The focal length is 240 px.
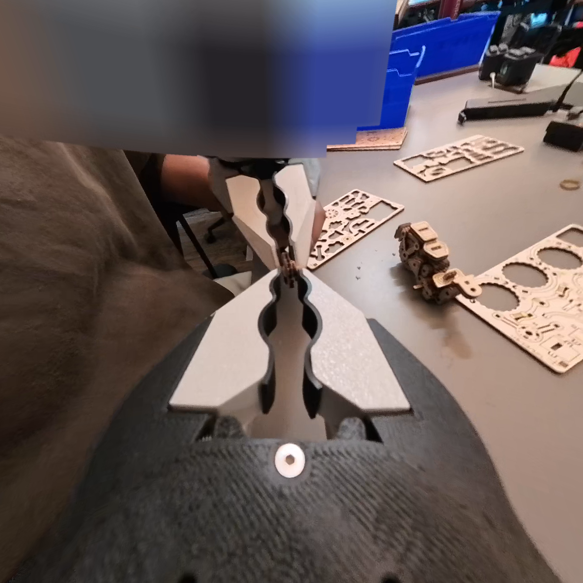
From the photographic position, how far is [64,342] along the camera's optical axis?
0.161 metres

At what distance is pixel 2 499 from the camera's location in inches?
4.52

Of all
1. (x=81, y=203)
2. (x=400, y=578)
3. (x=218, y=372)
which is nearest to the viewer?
(x=400, y=578)

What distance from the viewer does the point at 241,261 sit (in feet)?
4.859

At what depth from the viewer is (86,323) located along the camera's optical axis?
0.599ft

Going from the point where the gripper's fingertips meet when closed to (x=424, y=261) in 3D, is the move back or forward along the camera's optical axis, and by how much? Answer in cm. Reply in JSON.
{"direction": "forward", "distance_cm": 6.8}

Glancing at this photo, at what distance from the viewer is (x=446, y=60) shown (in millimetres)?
735

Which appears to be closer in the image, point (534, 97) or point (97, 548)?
point (97, 548)

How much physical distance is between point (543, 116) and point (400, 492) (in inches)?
26.96

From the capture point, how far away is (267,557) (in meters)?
0.038

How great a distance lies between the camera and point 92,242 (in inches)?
7.92

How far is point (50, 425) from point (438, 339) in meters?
0.272

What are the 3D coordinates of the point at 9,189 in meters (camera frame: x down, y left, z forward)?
(-0.064, 0.178, 0.154)

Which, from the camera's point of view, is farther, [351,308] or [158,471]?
[351,308]

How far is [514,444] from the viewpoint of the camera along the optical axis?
0.150 metres

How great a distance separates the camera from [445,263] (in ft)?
0.702

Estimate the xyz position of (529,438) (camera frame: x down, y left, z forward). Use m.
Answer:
(0.090, -0.146, 0.151)

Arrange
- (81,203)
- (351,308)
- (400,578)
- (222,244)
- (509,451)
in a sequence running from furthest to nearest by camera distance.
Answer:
(222,244) > (81,203) > (509,451) > (351,308) > (400,578)

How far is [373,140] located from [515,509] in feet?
1.822

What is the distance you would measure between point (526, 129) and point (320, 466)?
0.629 metres

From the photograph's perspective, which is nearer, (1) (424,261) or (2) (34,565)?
(2) (34,565)

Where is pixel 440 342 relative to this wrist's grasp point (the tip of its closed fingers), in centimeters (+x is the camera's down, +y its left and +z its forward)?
(5.6, -12.3, 4.9)

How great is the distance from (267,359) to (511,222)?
1.121ft

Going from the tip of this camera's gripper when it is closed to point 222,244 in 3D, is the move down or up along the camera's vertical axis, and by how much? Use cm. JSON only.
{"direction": "up", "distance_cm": 29.8}

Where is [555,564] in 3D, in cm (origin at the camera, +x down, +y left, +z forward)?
(13.1, -12.7, 11.8)

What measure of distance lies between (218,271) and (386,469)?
1440 mm

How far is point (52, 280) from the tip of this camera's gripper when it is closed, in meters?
0.159
